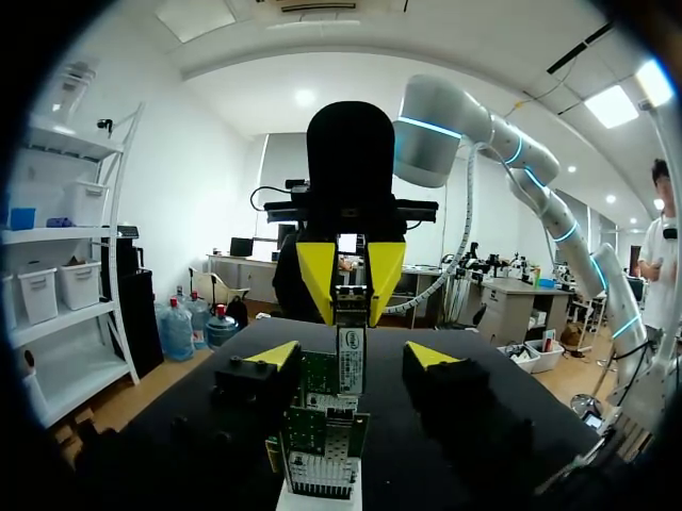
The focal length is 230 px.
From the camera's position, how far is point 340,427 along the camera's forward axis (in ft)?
0.331

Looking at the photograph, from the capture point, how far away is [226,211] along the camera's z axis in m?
2.650

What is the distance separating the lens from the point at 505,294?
1536mm

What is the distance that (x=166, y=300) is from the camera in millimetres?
1609

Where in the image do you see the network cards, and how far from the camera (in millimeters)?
(318, 376), 187 millimeters

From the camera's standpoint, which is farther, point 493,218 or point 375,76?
point 493,218

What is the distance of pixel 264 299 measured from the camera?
306.1 cm

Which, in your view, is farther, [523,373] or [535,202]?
[535,202]

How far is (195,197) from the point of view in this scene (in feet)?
6.488

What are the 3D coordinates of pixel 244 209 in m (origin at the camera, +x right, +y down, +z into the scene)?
(-1.569, -0.750, 2.964)

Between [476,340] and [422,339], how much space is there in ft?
0.560

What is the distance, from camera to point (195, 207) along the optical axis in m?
2.004

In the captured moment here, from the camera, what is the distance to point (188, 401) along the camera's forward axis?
0.217m

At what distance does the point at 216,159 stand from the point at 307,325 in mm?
2661

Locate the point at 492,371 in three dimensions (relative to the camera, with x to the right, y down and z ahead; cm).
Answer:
(31.4, 24.6, 38.1)

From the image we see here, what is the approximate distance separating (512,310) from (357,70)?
250.9 centimetres

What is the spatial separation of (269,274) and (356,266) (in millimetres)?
1315

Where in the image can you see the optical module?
(350,359)

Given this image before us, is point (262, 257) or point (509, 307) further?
point (262, 257)
